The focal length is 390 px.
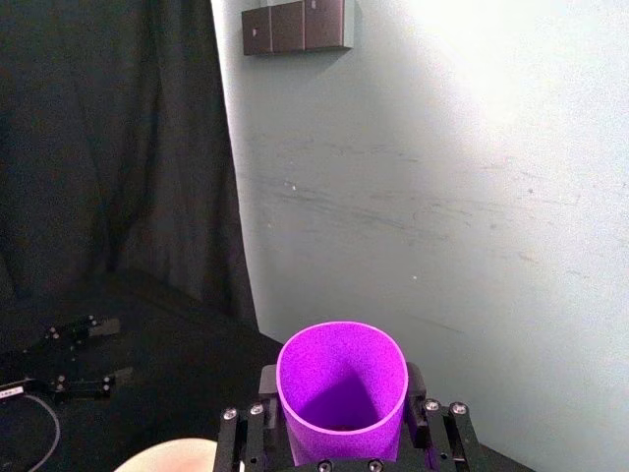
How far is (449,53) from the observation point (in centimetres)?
63.0

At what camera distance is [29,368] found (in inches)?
15.87

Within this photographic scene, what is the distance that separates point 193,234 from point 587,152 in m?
0.827

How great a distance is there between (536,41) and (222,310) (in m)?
0.870

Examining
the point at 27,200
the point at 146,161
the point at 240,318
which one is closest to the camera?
the point at 27,200

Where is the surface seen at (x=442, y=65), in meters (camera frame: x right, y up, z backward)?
(0.215, 0.286, -0.642)

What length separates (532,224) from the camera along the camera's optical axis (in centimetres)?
62.4

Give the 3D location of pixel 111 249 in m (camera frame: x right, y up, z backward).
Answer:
(-0.468, -0.029, -0.891)

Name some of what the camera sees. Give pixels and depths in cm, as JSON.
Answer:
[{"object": "cup", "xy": [340, 379], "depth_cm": 17.0}]

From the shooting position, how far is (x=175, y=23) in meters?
0.827

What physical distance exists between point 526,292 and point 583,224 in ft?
0.475

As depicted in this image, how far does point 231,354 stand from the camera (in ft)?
2.008

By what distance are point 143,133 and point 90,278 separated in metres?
0.346

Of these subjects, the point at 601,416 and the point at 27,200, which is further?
the point at 27,200

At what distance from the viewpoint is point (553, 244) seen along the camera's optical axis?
0.612 metres

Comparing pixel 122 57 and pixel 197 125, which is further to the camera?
pixel 197 125

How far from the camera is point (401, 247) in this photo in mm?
784

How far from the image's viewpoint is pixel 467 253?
702 mm
